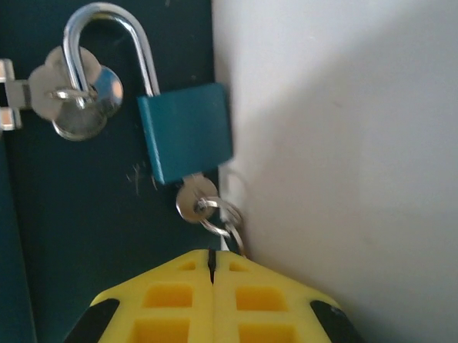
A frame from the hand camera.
- Sweeping your gaze up the frame from its lower edge, which would you notice first, the key at (195, 201) or the padlock at (185, 140)?
= the key
- If y increases upward from the bottom of the image, is the y of the key at (195, 201) minus the y of the padlock at (185, 140) positive or negative?
= negative
